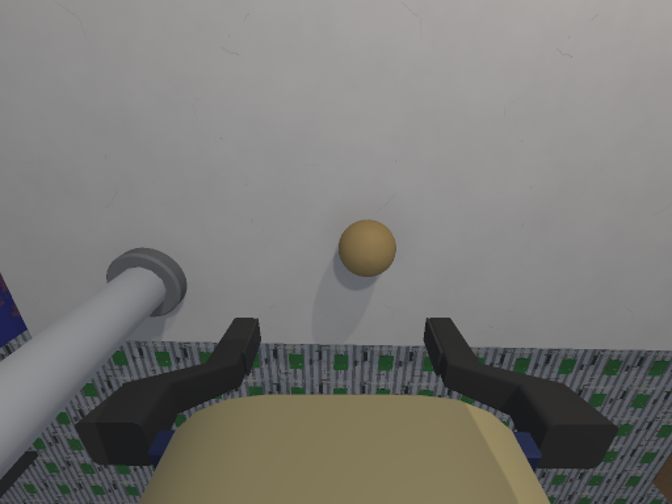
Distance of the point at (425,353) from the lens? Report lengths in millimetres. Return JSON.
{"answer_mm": 1230}
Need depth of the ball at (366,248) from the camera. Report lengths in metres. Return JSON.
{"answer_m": 0.311}
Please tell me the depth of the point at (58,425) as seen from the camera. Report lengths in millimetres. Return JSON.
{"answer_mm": 1440}
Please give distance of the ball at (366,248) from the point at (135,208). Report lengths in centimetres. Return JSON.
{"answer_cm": 27.2}
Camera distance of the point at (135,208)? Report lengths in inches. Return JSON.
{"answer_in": 14.2}
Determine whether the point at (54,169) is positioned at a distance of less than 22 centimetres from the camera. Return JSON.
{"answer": false}
